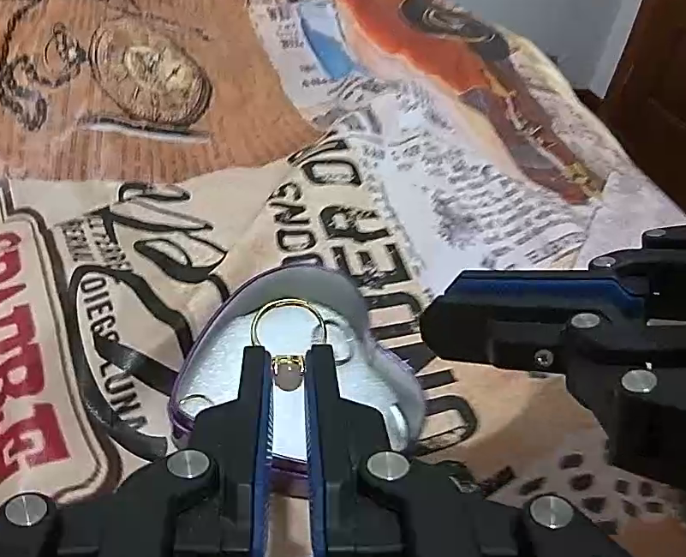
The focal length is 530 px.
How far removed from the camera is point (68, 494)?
0.17 meters

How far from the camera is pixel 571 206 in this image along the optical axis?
0.37 meters

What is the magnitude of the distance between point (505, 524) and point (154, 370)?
0.590ft

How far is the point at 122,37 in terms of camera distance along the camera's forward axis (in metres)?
0.44

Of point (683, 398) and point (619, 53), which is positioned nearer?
point (683, 398)

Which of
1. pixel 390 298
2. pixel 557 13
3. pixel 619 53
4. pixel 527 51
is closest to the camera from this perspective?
pixel 390 298

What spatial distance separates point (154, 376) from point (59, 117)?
28.1 centimetres

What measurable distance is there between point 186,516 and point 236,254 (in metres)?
0.21

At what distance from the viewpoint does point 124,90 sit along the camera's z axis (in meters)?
0.42

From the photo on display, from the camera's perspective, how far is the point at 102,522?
0.07 m

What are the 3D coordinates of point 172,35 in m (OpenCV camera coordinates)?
(-0.183, -0.263, 0.507)

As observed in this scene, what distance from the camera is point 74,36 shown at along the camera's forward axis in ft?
1.31

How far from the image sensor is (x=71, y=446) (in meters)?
0.18

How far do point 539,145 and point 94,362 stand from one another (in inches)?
18.44

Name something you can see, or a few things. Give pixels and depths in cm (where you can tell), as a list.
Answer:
- pale bead (289,380)
- printed bedspread (137,157): 40.0 cm
- tin (204,374): 20.5 cm

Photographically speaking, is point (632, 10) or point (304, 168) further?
point (632, 10)

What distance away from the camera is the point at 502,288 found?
0.14 m

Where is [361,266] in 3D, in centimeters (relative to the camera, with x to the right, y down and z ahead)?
(1.0, -0.7, 29.1)
